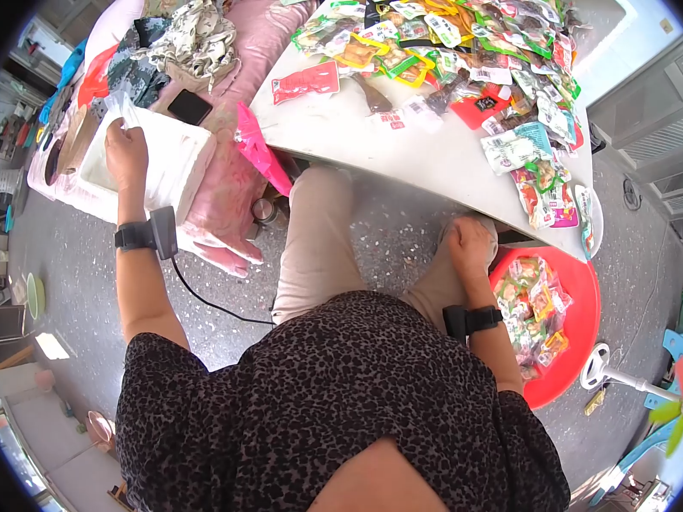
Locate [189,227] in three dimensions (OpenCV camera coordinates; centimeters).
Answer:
(-32.8, -6.1, 49.2)

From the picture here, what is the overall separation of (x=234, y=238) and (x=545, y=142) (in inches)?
29.84

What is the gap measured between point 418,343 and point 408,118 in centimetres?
38.5

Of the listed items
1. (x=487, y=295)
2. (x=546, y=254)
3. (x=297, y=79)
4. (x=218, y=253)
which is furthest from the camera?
(x=546, y=254)

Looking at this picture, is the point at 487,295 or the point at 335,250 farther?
the point at 335,250

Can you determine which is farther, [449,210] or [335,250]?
[449,210]

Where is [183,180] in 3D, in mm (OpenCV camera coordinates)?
(-318, -151, 438)

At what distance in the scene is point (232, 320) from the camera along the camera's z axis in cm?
89.9

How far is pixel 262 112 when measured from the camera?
0.442 metres

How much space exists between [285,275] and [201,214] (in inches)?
9.27

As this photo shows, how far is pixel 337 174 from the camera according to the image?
18.56 inches

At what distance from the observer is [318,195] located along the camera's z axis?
1.436 feet

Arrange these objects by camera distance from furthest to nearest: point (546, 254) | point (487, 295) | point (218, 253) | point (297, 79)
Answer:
1. point (546, 254)
2. point (218, 253)
3. point (297, 79)
4. point (487, 295)

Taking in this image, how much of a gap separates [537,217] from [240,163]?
0.658 m

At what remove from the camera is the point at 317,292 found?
0.460 m

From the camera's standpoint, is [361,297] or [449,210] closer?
[361,297]

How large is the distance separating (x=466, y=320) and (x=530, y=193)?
10.58 inches

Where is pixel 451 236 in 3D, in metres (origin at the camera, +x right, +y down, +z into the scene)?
(0.189, -0.033, 0.422)

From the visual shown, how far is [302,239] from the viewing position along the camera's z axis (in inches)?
17.57

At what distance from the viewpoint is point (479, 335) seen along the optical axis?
0.363 meters

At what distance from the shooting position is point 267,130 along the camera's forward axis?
17.32 inches

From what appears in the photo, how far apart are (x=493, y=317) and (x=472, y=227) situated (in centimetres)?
15.2

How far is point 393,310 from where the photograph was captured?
1.170 ft
